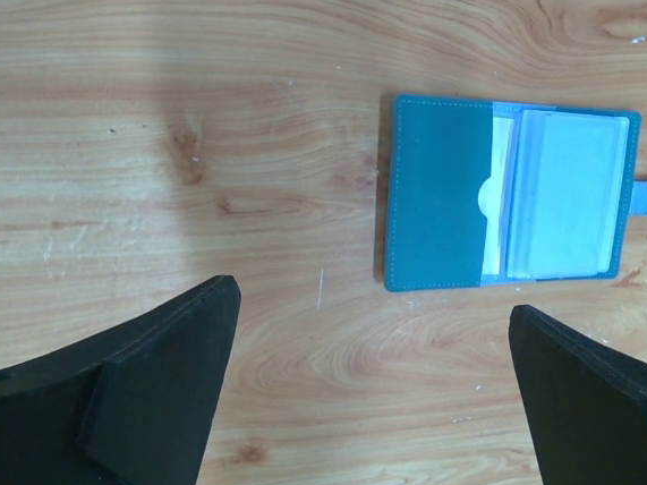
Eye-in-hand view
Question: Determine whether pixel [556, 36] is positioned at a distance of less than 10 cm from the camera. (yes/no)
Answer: No.

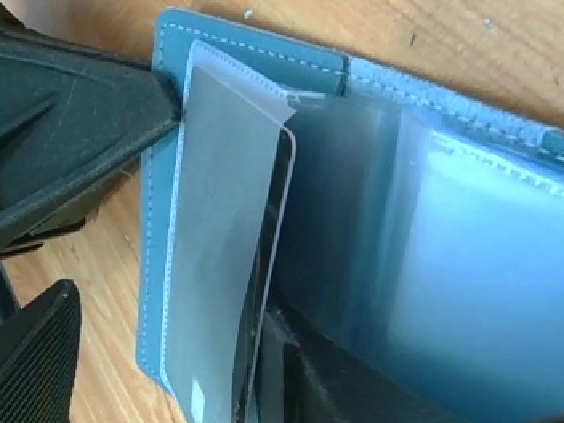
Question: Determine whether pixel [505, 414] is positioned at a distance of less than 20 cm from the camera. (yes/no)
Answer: Yes.

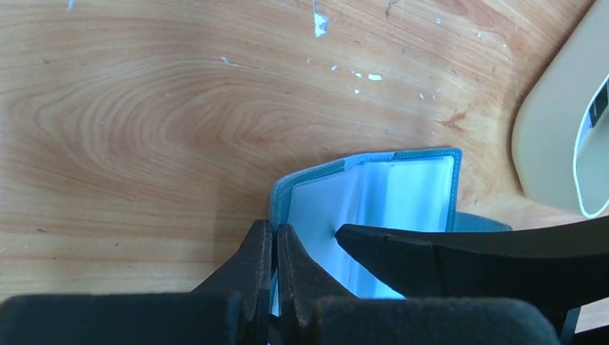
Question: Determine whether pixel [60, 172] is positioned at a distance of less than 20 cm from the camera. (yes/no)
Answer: Yes.

